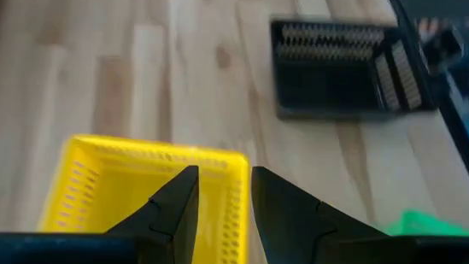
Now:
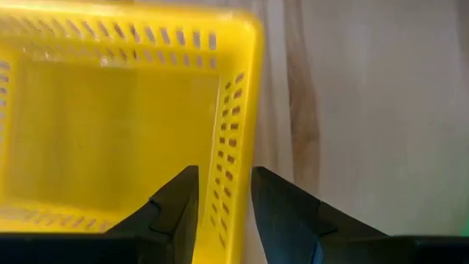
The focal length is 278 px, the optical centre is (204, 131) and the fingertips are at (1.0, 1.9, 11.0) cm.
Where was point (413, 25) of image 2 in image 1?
[323, 159]
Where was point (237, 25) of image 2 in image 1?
[235, 156]
